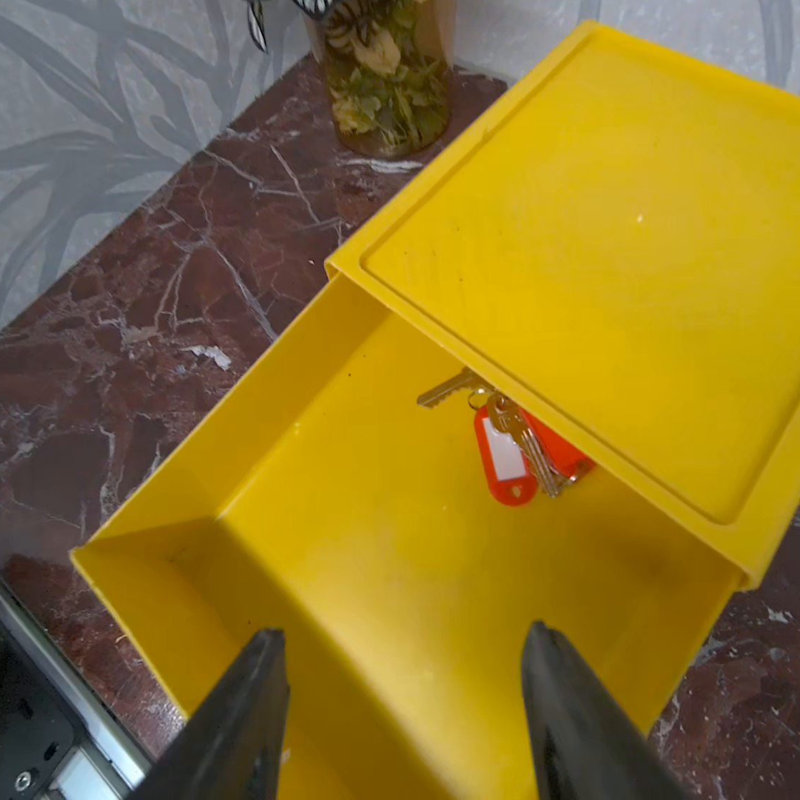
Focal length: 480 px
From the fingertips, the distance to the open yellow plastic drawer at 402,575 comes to 13.3 centimeters.
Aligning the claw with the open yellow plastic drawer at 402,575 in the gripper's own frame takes 0.2 centimeters left and 8.9 centimeters down.
